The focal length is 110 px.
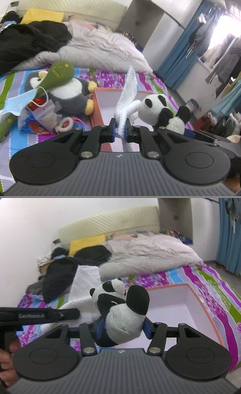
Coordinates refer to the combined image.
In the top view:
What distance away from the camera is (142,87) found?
79.6 centimetres

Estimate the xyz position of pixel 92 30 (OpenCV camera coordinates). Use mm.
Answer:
(-292, -669, 1015)

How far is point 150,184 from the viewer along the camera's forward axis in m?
0.037

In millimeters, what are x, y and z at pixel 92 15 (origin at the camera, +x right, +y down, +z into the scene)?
(-447, -1278, 1474)

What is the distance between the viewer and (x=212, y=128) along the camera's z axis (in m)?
1.167

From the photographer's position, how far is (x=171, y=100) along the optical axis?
858 millimetres

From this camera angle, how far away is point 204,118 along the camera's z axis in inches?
51.90

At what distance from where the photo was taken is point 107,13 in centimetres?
153.7

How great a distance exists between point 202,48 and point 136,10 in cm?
136.3

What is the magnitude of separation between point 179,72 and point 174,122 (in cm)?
229.6

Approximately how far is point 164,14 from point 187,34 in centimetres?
75.0

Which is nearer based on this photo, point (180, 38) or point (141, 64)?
point (141, 64)

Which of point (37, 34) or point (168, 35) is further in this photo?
point (168, 35)

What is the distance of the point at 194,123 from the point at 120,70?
1.521m

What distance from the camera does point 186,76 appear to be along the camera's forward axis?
212.0cm

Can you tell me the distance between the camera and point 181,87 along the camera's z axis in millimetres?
2241

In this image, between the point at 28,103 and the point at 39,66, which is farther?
the point at 39,66
